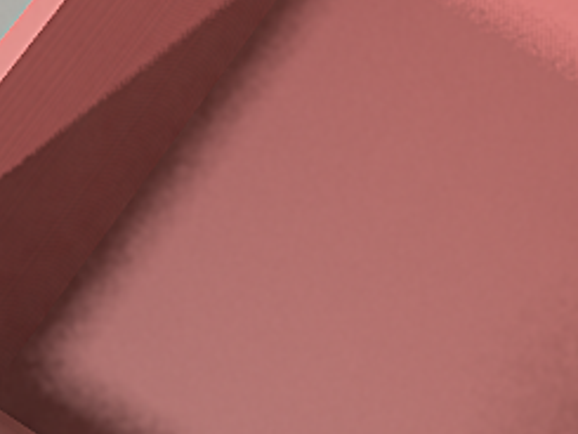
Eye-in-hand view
### What's the distance from my viewpoint to the bin at (461, 126)? Report lengths in centimeters.
Approximately 27.4 cm.

### Estimate the distance from the camera to the spot at pixel (300, 161). Report lengths in centimeters.
Roughly 27.5 cm from the viewpoint.

### Find the distance between the spot at pixel (3, 362) and the camera. Report lengths in centimeters.
Somewhere near 26.4 cm.

### Has the spot at pixel (317, 272) got more than 10 cm of space between it and the camera?
Yes

### what is distance of the spot at pixel (473, 201) to the camera
Report lengths in centimeters.
Depth: 27.0 cm.

### What distance separates the bin at (461, 126) from the spot at pixel (300, 161)? Report lengths in centimeters.
About 3.5 cm, straight-line.

### please estimate depth for the spot at pixel (128, 114)
Report lengths in centimeters.
It's 24.6 cm away.

### Measure how far the spot at pixel (317, 272) and the spot at pixel (473, 201) are from each other. Report lengths in centimeters.
Around 3.5 cm.

